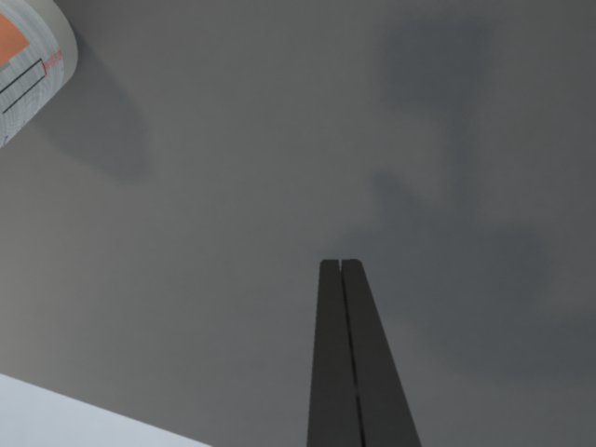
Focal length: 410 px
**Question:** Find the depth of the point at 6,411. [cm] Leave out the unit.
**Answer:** 226.3

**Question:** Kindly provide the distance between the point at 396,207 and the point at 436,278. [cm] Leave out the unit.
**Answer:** 7.6

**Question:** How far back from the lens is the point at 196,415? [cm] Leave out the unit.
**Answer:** 45.2

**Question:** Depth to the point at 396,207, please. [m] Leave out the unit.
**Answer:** 0.245

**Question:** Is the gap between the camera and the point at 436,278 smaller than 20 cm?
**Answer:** No.

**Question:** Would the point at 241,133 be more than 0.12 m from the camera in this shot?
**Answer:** Yes.

